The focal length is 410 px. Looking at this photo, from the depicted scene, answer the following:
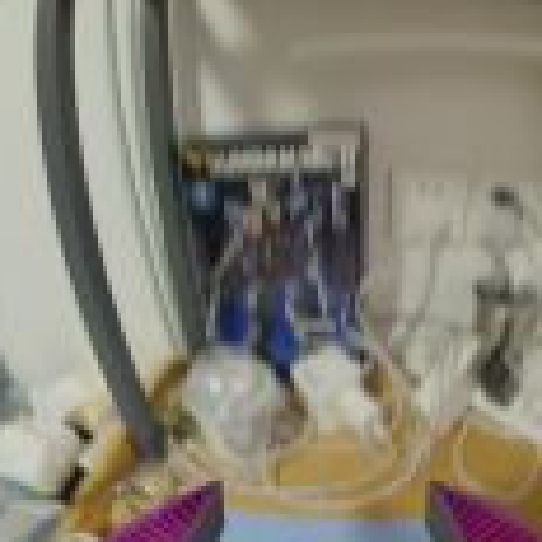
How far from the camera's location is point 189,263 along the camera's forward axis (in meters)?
0.465

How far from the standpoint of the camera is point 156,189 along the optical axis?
1.465ft

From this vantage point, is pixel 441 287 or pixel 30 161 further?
pixel 30 161

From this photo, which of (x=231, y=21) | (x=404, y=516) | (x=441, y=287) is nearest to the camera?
(x=404, y=516)

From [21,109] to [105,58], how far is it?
7.81 inches

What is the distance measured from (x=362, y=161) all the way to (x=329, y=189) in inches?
1.66

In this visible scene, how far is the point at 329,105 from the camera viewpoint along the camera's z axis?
43.5 centimetres

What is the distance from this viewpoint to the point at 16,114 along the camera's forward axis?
1.715 ft

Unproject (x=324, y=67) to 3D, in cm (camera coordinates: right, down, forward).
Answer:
(5.3, -23.2, 41.9)

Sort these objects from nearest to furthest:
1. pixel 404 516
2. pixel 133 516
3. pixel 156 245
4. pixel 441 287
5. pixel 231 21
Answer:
pixel 404 516, pixel 133 516, pixel 231 21, pixel 441 287, pixel 156 245

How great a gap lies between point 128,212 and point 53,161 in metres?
0.250

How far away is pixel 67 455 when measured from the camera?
0.507 meters

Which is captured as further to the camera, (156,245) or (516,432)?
(156,245)

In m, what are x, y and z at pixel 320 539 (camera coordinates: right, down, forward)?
(0.038, 0.231, 0.298)

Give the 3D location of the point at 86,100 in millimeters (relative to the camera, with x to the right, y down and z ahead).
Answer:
(-258, -242, 486)

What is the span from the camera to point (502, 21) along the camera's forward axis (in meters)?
0.339

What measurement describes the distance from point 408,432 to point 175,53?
20.67 inches

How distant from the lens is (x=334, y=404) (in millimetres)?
410

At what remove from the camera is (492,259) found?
1.488 ft

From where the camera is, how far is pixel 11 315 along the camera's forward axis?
0.708 metres

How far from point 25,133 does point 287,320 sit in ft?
1.665

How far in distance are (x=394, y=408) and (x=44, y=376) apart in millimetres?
715

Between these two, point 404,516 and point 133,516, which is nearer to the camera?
point 404,516
